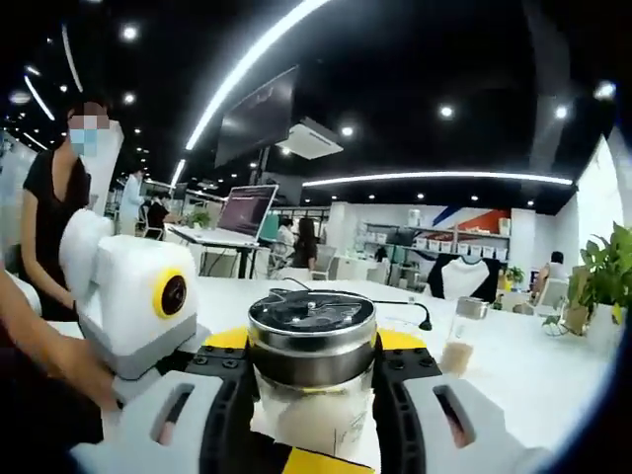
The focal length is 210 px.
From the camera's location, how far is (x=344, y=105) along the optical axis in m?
2.582

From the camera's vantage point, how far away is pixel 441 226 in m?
4.662

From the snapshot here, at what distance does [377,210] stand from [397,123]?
342.1cm

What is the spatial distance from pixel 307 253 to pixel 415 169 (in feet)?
10.569

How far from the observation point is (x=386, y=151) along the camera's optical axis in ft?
11.935

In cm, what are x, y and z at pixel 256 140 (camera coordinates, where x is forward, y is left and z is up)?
(73.9, 22.7, 37.9)

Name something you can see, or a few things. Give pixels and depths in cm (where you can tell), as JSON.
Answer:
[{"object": "small capped bottle", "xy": [462, 346], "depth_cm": 21.6}, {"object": "potted plant", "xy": [597, 281]}]

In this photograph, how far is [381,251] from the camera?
5536 mm

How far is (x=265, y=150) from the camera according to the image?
90.3 centimetres

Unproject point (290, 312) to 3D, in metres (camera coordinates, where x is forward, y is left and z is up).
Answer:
(0.086, 0.010, -0.033)

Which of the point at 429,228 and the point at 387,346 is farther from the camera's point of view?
the point at 429,228

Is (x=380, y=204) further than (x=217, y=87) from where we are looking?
Yes

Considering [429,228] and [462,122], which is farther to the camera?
[429,228]

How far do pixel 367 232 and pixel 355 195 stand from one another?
1.299m

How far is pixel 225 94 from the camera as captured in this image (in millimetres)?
2040

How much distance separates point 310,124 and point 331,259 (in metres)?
1.979

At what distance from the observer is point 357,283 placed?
104.7cm

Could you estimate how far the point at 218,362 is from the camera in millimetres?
64
